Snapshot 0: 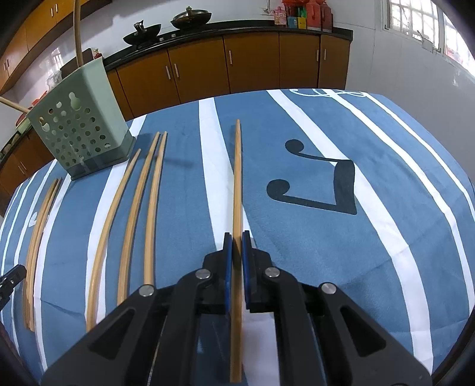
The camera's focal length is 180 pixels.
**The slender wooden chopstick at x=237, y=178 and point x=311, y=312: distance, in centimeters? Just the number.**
13.1

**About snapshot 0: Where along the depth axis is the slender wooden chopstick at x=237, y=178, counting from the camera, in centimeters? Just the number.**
17.1

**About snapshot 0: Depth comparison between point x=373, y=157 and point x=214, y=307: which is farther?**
point x=373, y=157

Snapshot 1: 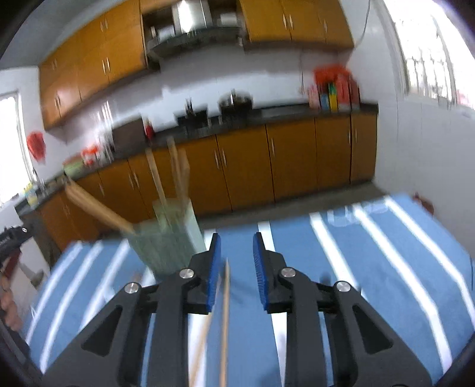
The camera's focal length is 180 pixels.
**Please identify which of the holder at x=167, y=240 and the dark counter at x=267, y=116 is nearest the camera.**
holder

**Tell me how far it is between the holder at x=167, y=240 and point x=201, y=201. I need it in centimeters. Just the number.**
129.4

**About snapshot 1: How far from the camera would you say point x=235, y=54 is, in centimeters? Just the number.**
149.0

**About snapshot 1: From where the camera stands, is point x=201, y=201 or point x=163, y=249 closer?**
point x=163, y=249

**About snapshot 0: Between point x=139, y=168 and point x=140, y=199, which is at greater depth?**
point x=139, y=168

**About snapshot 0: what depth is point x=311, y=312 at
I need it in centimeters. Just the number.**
6.4

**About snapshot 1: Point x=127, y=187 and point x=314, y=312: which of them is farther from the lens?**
point x=127, y=187

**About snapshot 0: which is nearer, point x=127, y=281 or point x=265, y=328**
point x=265, y=328

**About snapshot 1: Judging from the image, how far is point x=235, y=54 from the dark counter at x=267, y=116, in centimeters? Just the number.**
83.9

